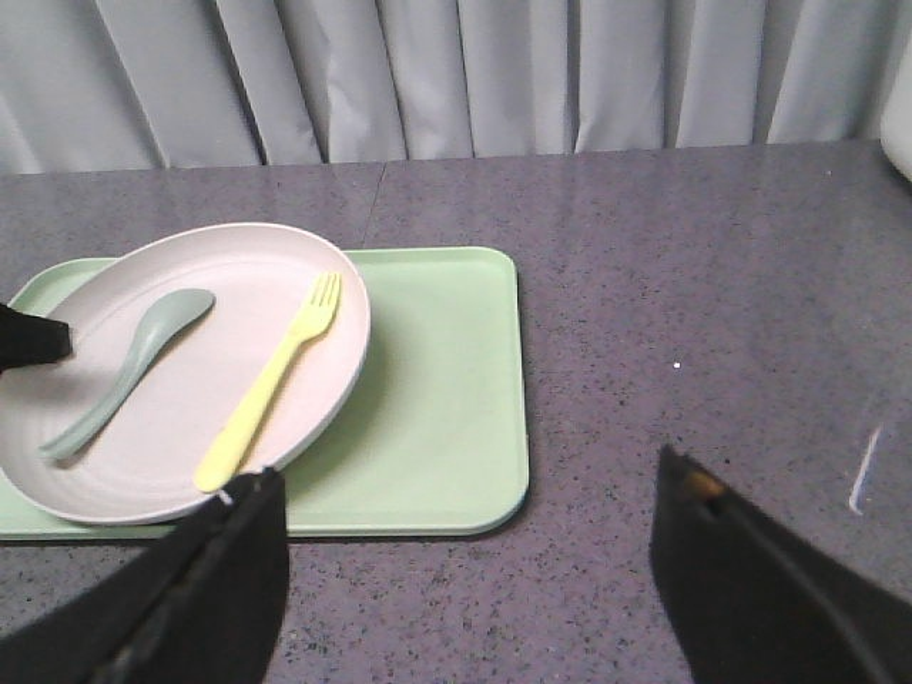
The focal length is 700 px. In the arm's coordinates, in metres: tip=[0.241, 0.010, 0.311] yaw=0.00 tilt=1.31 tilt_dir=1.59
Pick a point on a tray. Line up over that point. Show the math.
Tray: at (443, 401)
Spot straight below the gripper: below the picture
Error right in the picture ≈ -0.028 m
Error up in the picture ≈ 0.244 m
Picture right, in the arm's axes = (cos(yaw), sin(yaw)) = (cos(0.00), sin(0.00)) = (1.000, 0.000)
Picture up, in the arm's axes = (-sin(yaw), cos(yaw)) = (0.000, 1.000)
Move = error right × picture right + error up × picture up = -0.028 × (1.000, 0.000) + 0.244 × (0.000, 1.000) = (-0.028, 0.244) m
Goal = tip + move = (0.241, 0.010) + (-0.028, 0.244) = (0.213, 0.254) m
Distance to move = √((-0.028)² + 0.244²) = 0.246 m
Lined up before the move (within 0.02 m)? 0.246 ≥ 0.02, so no
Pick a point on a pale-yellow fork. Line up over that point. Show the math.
Pale-yellow fork: at (272, 386)
Spot straight below the gripper: below the picture
Error right in the picture ≈ -0.135 m
Error up in the picture ≈ 0.261 m
Picture right, in the arm's axes = (cos(yaw), sin(yaw)) = (cos(0.00), sin(0.00)) = (1.000, 0.000)
Picture up, in the arm's axes = (-sin(yaw), cos(yaw)) = (0.000, 1.000)
Move = error right × picture right + error up × picture up = -0.135 × (1.000, 0.000) + 0.261 × (0.000, 1.000) = (-0.135, 0.261) m
Goal = tip + move = (0.241, 0.010) + (-0.135, 0.261) = (0.106, 0.271) m
Distance to move = √((-0.135)² + 0.261²) = 0.294 m
Lined up before the move (within 0.02 m)? 0.294 ≥ 0.02, so no
